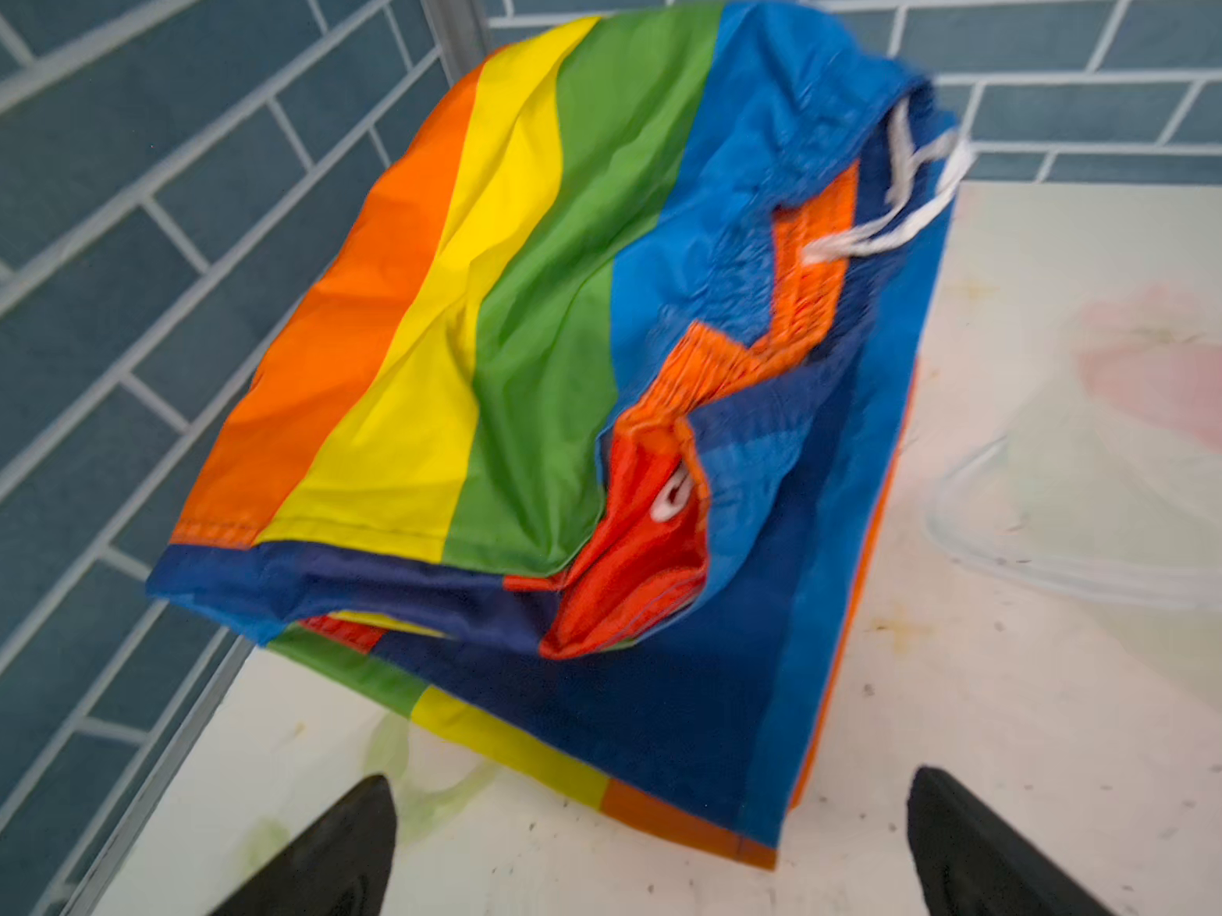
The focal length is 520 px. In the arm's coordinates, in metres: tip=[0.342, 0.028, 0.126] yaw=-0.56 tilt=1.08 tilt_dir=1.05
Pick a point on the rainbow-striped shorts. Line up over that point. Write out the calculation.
Rainbow-striped shorts: pixel (569, 368)
Where the gripper would land: (671, 839)
Offset right in the picture: about -0.030 m
Offset up in the picture: about 0.130 m
Picture right, in the arm's axes = (cos(yaw), sin(yaw)) = (cos(-0.56), sin(-0.56)) = (0.847, -0.531)
Picture up, in the arm's axes = (-sin(yaw), cos(yaw)) = (0.531, 0.847)
Move = offset right * picture right + offset up * picture up = -0.030 * (0.847, -0.531) + 0.130 * (0.531, 0.847) = (0.044, 0.126) m
Target = tip + move = (0.342, 0.028) + (0.044, 0.126) = (0.386, 0.154) m
Distance to move = sqrt(0.044^2 + 0.126^2) = 0.133 m
Already lined up (within 0.02 m)? 0.133 >= 0.02, so no
